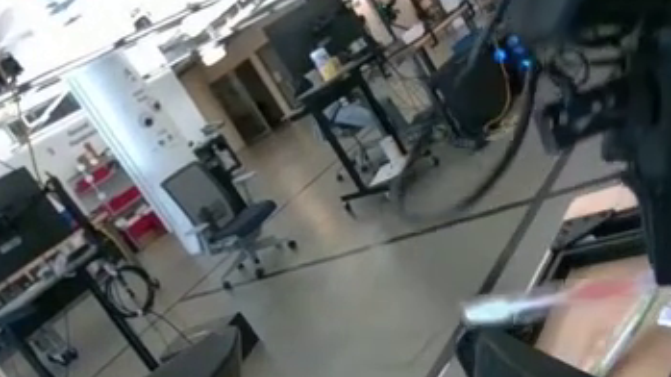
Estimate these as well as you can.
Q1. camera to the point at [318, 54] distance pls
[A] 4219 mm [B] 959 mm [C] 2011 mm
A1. [A]

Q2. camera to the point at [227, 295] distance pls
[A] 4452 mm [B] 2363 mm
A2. [A]

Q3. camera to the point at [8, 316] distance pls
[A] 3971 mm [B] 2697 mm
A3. [B]

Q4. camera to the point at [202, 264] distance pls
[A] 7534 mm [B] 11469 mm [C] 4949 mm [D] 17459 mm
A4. [C]

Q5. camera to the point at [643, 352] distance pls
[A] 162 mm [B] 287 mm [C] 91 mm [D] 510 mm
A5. [D]

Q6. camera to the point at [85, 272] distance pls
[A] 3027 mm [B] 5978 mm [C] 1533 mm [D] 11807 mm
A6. [A]

